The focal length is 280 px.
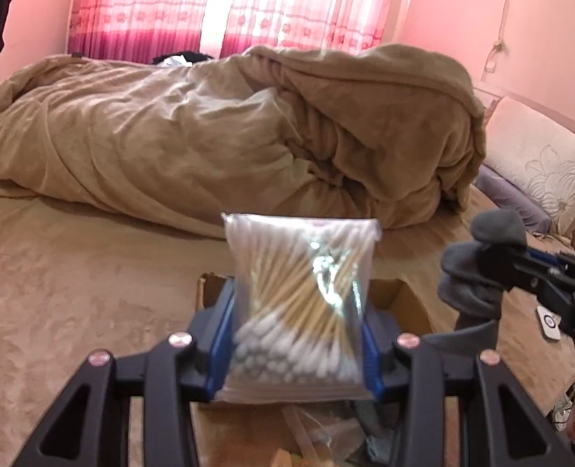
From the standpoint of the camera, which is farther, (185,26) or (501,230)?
(185,26)

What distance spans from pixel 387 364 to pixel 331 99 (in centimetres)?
39.5

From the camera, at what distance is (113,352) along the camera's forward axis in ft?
0.789

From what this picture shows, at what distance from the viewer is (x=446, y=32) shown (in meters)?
1.621

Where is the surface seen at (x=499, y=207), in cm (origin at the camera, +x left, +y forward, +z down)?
(-89.4, 94.6, -9.6)

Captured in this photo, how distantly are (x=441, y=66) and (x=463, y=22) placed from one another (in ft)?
6.998

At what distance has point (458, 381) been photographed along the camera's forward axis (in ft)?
0.205

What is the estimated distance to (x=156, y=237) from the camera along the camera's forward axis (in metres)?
0.405

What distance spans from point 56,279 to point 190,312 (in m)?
0.199

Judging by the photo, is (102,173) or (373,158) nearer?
(102,173)

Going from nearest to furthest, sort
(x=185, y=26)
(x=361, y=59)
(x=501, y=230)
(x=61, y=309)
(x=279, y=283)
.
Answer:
(x=279, y=283), (x=501, y=230), (x=61, y=309), (x=361, y=59), (x=185, y=26)

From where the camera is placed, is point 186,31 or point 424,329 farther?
point 186,31

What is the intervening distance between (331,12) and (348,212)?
8.577 feet

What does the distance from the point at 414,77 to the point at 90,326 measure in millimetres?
507

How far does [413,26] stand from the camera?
6.595 feet

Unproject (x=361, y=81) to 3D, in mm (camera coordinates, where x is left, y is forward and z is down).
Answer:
(-103, 344, -210)

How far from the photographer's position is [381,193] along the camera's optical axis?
0.492 metres

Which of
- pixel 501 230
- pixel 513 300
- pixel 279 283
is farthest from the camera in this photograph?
pixel 513 300

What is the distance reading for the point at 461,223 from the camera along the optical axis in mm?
717

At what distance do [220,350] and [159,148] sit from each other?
0.383 m

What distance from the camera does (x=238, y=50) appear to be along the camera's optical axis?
2180 mm

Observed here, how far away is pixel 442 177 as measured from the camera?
22.64 inches

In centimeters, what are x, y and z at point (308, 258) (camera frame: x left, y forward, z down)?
(-0.8, 11.1, 1.0)
